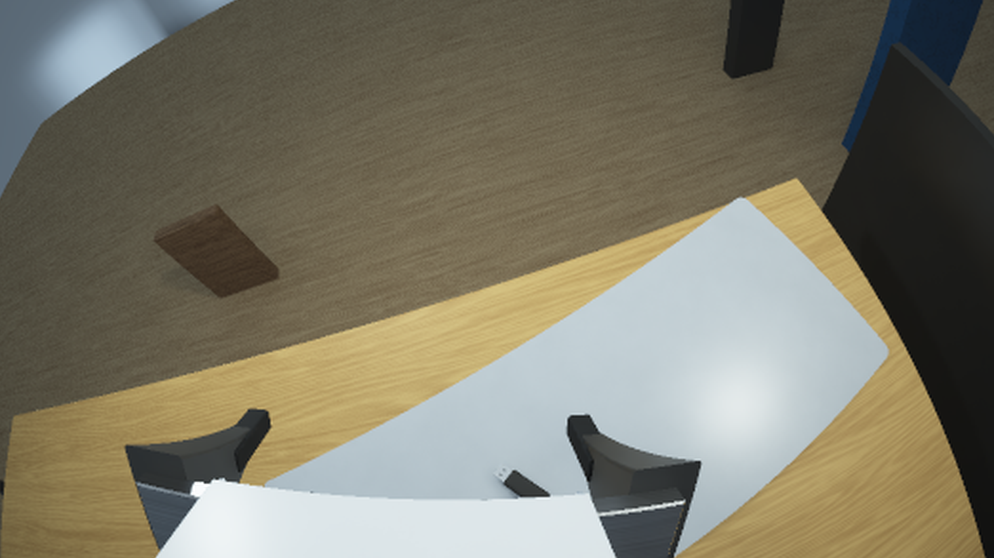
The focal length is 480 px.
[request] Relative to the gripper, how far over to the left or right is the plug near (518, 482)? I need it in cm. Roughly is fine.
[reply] Right: 7 centimeters.
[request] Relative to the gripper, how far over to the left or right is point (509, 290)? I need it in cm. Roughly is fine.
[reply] Right: 7 centimeters.
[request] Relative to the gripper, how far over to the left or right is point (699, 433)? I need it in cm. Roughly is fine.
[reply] Right: 22 centimeters.
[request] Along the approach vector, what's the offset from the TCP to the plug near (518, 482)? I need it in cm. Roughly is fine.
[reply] Approx. 19 centimeters.
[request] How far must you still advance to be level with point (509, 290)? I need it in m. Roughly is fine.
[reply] Approx. 0.33 meters.
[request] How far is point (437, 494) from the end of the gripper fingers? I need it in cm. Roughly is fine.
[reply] Approx. 28 centimeters.
